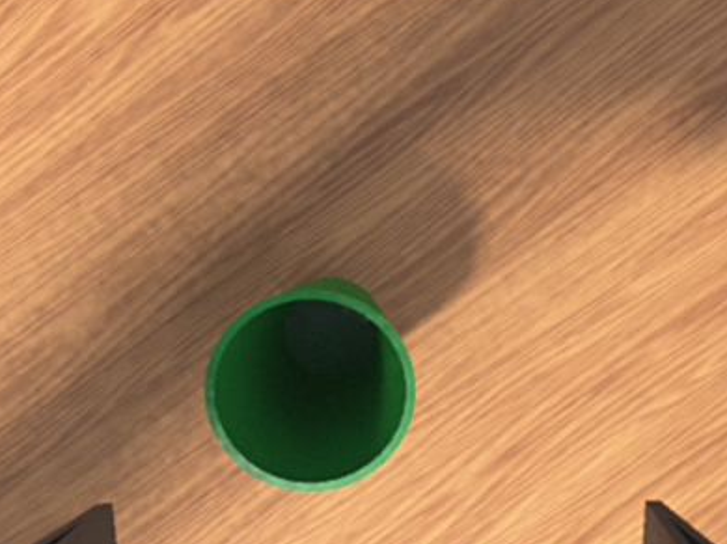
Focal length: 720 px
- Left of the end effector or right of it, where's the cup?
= left
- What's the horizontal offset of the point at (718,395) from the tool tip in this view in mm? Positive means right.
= 145
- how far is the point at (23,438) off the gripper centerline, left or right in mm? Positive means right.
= -169
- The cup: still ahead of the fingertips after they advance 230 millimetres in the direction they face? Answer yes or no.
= No
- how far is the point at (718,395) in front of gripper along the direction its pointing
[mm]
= 187
